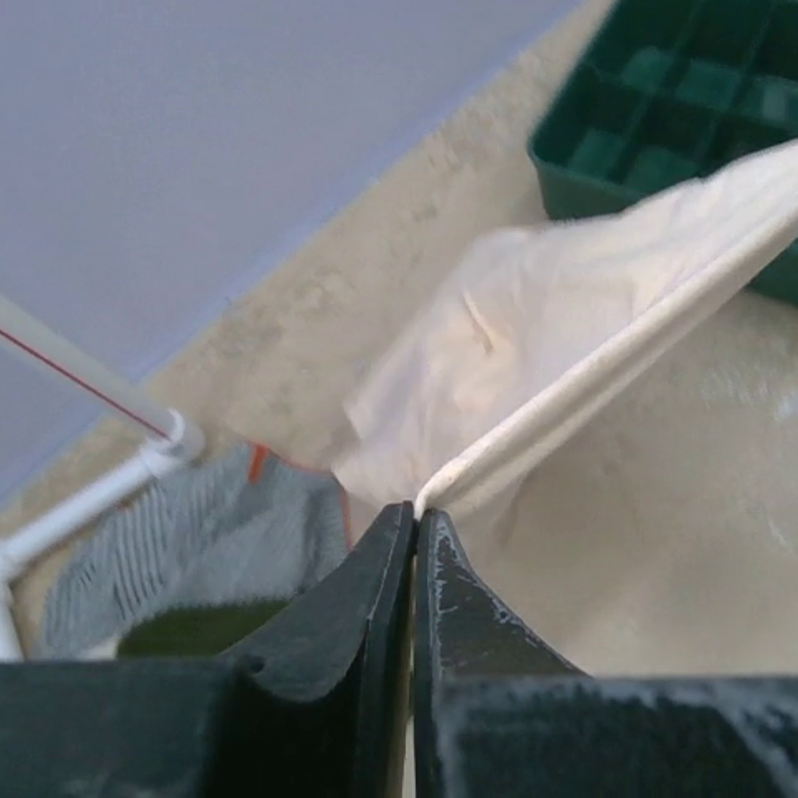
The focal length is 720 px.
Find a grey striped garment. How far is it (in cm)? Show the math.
Location: (225, 539)
Endpoints: (59, 577), (342, 499)
Size in pixels = √((342 - 59)² + (577 - 499)²) = 294 px
Physical size ≈ 22.1 cm
Depth = focal length × physical size / size in pixels = 720 × 22.1 / 294 = 54.1 cm
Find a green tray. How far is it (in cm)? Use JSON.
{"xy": [710, 78], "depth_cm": 65.9}
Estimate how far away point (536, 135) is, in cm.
56.6
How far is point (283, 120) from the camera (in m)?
0.584
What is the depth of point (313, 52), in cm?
56.1
